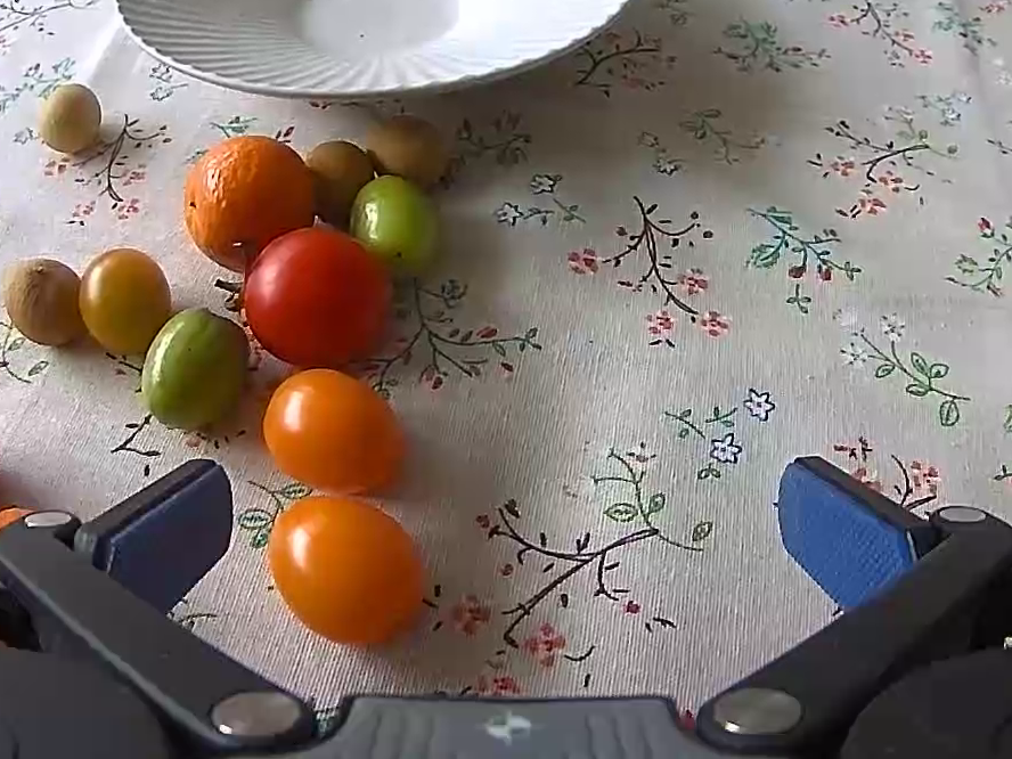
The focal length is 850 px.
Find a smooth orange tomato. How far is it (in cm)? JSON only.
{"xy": [331, 427], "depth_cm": 19.7}
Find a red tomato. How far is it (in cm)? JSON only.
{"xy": [318, 299], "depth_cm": 21.8}
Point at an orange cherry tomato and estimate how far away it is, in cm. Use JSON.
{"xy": [343, 561], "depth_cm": 17.3}
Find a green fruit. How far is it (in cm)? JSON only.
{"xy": [192, 381], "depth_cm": 20.9}
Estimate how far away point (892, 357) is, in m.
0.246
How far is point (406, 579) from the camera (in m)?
0.175
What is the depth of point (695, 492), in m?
0.216
